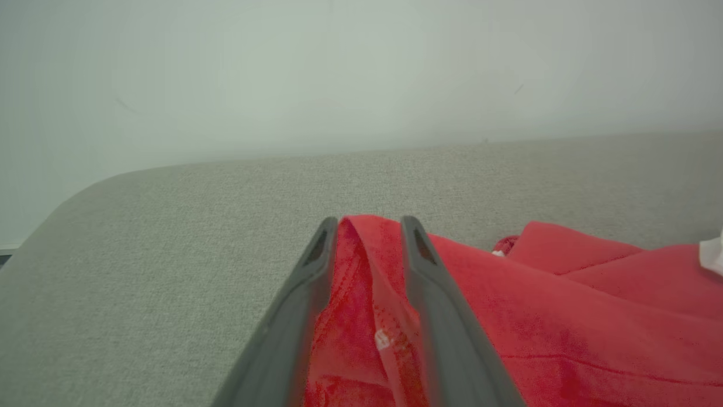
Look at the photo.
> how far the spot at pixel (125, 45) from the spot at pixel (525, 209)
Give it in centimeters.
~50.2 cm
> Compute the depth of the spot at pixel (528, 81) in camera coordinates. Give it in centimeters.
That's 41.3 cm.
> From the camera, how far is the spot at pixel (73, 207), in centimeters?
Somewhere near 29.1 cm.
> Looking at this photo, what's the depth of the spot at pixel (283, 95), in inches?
I'd say 16.2 in.
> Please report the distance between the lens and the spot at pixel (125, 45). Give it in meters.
The camera is 0.355 m from the spot at pixel (125, 45).
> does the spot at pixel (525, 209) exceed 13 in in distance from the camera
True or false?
false
